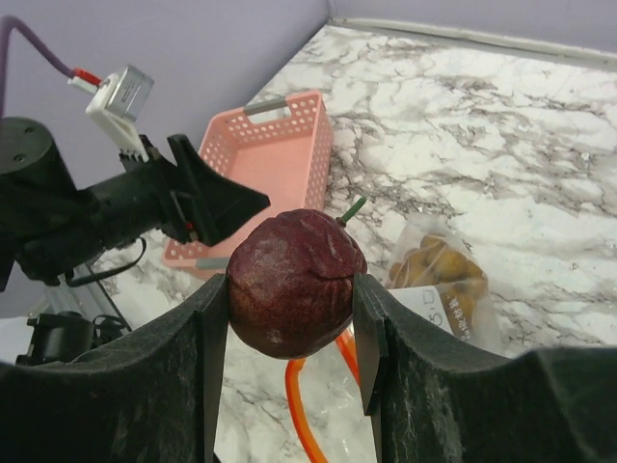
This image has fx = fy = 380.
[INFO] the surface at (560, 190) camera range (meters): 0.450
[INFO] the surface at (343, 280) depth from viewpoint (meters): 0.140
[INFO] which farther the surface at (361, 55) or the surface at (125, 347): surface at (361, 55)
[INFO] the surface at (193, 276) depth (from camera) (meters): 0.601
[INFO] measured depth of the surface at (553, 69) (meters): 0.542
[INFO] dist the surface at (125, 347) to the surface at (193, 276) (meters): 0.545
